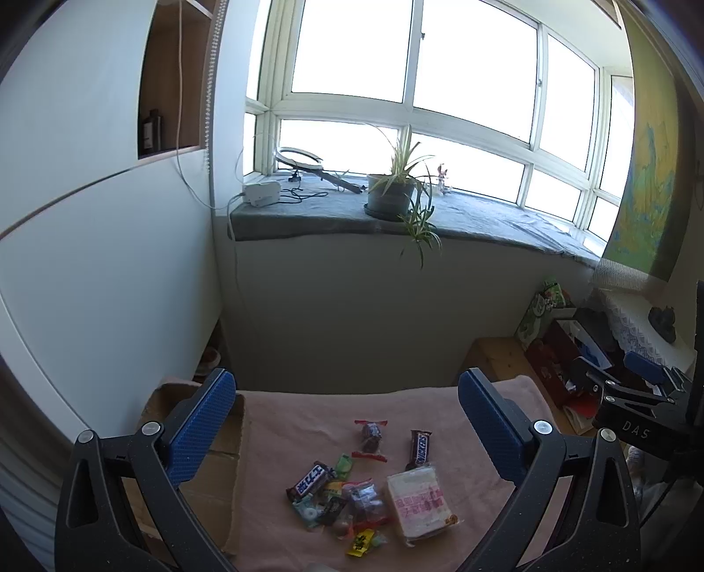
Of the spot at (519, 393) and the spot at (515, 214), the one in front from the camera's view is the spot at (519, 393).
Measured from the camera, the spot at (535, 268) sits behind the spot at (339, 230) by 113 mm.
The depth at the spot at (507, 178) is 1470 mm.
From the viewpoint of this photo, the spot at (357, 503) is 285 mm away.
The range from the camera to the spot at (262, 259) is 760 mm.
